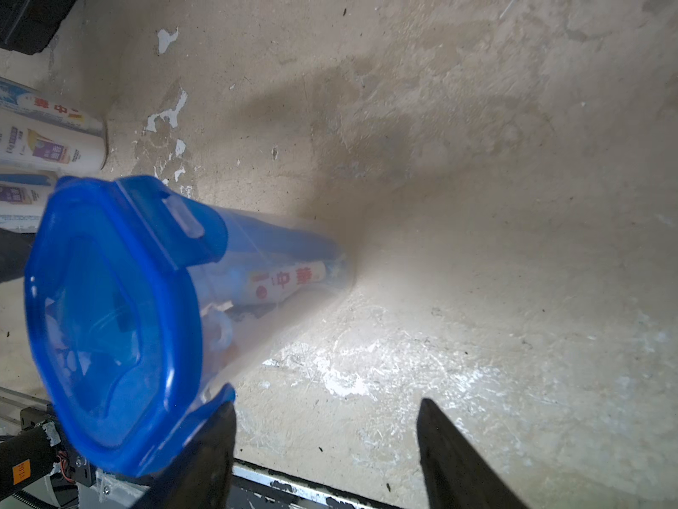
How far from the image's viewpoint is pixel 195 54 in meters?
0.252

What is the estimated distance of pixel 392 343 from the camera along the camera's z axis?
201 millimetres

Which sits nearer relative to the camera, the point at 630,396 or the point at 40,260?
the point at 40,260

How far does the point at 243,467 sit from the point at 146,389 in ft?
0.799

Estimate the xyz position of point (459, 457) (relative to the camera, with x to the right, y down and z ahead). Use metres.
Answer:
(0.029, 0.046, 0.071)

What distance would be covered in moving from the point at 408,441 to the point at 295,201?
18.0 cm

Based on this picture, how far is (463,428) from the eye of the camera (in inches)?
7.35

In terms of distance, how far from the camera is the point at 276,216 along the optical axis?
0.745ft

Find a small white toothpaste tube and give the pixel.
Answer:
[287, 280]

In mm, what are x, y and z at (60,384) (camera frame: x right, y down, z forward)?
(-98, 43, 96)

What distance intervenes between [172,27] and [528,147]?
0.315 metres

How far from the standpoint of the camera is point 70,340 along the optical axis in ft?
0.308

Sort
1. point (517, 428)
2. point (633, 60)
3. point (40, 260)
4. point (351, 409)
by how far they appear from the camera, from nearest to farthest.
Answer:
point (40, 260)
point (633, 60)
point (517, 428)
point (351, 409)

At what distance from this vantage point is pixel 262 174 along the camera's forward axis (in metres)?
0.233

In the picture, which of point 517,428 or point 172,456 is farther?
point 517,428

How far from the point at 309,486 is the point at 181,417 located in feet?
0.701

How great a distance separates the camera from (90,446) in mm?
87

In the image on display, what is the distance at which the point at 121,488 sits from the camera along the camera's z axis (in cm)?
33.7
